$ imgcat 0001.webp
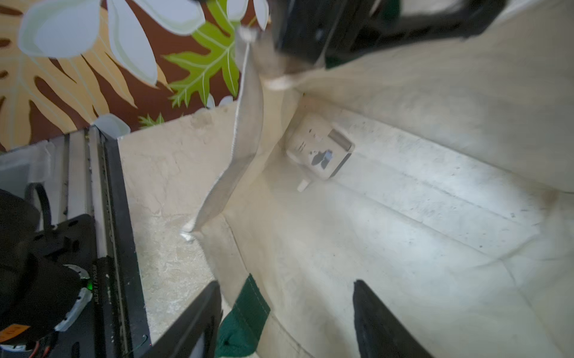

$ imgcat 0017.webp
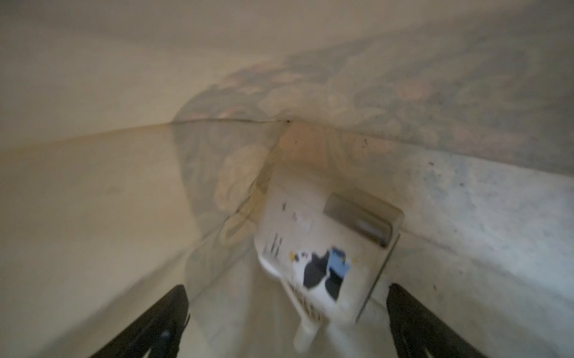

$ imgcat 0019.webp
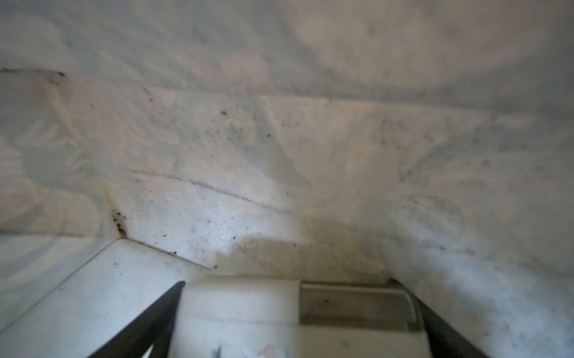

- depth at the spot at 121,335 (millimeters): 63
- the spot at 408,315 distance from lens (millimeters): 66
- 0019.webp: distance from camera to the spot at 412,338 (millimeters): 61
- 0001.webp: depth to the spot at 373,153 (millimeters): 294
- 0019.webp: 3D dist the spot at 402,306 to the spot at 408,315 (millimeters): 3
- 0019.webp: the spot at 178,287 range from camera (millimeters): 87
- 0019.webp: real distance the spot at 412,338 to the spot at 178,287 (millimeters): 89
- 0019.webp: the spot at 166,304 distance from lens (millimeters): 79
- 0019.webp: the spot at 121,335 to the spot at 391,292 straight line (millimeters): 91
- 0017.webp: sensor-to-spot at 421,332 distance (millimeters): 69
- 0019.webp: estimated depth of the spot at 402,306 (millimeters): 68
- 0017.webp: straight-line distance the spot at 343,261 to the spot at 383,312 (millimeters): 60
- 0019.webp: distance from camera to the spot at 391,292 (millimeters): 72
